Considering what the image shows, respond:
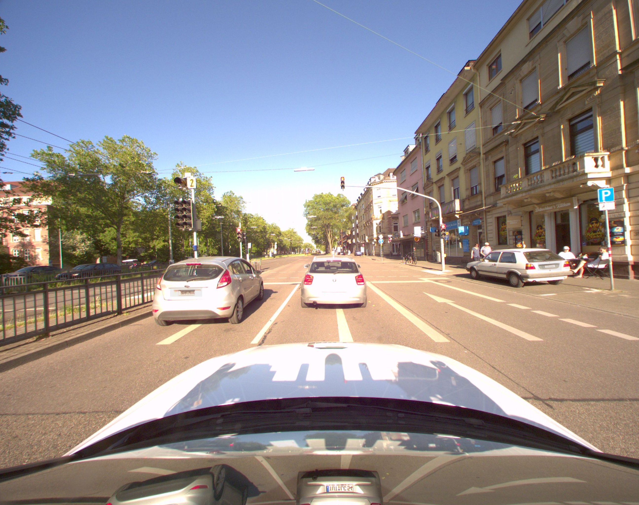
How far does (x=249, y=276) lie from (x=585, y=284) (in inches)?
455

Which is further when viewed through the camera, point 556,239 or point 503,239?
point 503,239

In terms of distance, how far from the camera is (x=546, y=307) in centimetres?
608

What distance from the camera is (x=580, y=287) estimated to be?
324 inches

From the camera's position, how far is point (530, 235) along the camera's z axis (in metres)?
13.4

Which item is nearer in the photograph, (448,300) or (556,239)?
(448,300)

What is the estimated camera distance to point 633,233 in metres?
8.85

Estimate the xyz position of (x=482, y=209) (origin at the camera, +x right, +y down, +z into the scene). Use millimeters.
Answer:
(10944, -2817, 16524)

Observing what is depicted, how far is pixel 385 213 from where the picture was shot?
49.7 metres

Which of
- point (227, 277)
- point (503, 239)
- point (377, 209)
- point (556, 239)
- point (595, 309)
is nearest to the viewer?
point (227, 277)

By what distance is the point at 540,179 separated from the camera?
1140 centimetres

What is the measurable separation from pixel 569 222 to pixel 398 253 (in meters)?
34.3

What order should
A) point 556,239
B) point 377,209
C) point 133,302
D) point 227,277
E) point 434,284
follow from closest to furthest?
1. point 227,277
2. point 133,302
3. point 434,284
4. point 556,239
5. point 377,209

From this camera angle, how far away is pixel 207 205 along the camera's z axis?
4283cm

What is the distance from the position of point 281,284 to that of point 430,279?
739 cm

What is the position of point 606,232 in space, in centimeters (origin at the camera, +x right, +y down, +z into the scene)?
(1116, -74, 944)

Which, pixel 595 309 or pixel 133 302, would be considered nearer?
pixel 595 309

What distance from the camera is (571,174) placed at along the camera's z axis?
32.5ft

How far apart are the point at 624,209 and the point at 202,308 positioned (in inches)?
576

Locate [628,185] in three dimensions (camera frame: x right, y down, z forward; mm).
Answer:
(11325, -2400, 8898)

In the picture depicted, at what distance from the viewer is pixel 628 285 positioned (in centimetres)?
788

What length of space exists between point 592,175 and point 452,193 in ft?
39.0

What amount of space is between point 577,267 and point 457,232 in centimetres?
1126
